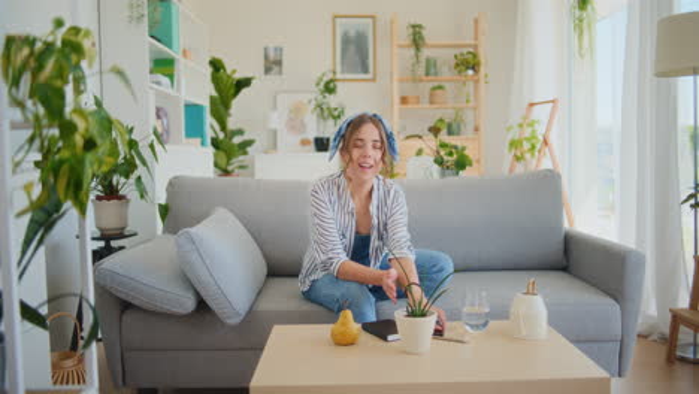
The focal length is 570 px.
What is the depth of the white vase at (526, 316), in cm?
149.0
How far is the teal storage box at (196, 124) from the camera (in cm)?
455.5
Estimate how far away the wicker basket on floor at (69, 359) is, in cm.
166.2
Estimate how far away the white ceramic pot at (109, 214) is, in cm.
240.8
